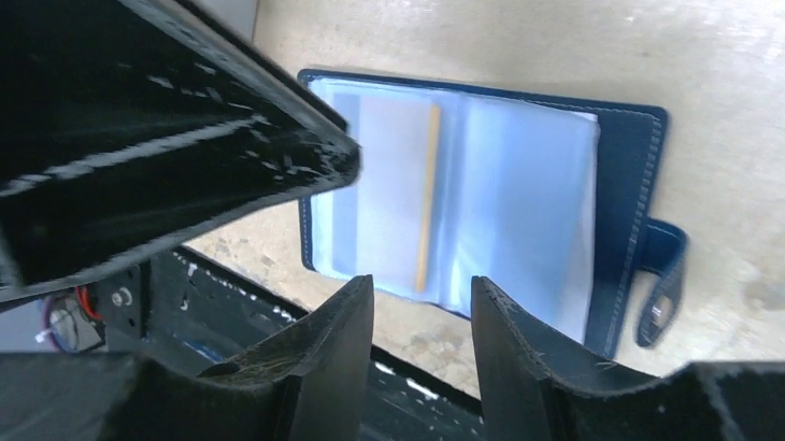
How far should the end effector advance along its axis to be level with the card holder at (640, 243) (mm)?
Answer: 26 mm
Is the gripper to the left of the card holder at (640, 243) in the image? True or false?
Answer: True
